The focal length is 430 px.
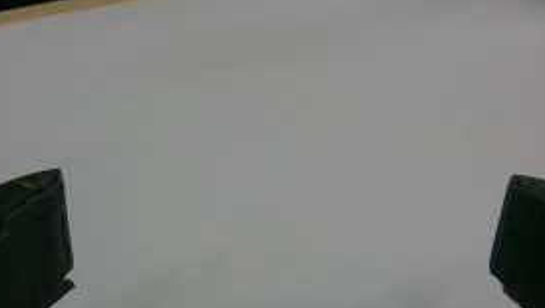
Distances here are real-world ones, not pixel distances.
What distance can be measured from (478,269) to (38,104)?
251 mm

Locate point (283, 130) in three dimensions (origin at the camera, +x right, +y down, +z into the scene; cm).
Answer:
(0.6, -1.3, 24.3)

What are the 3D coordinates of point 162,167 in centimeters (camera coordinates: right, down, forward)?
(-5.6, 0.7, 21.5)

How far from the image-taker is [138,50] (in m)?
0.316

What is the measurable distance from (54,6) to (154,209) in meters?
0.341

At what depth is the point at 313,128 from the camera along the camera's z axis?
0.244 m

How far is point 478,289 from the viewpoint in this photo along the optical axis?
0.548 ft

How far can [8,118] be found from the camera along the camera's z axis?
24.5cm

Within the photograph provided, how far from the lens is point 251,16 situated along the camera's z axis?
367mm

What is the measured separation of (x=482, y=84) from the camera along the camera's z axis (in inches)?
11.31

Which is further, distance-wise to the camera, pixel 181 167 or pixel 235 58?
pixel 235 58

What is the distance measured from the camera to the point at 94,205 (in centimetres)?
19.3

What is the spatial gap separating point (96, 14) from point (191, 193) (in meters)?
0.248

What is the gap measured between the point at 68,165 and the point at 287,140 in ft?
0.378

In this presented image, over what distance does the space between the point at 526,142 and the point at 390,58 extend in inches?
4.26

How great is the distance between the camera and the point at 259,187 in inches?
8.10

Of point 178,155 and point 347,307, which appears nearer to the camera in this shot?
point 347,307

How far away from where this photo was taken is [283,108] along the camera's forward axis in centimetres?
26.0

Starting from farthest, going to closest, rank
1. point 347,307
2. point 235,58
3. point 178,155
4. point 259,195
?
point 235,58 > point 178,155 > point 259,195 > point 347,307

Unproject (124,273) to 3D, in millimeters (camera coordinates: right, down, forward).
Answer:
(-59, 47, 165)

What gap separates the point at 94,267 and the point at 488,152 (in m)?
0.200

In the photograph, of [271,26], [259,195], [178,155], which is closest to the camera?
[259,195]

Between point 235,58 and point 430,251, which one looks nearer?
point 430,251
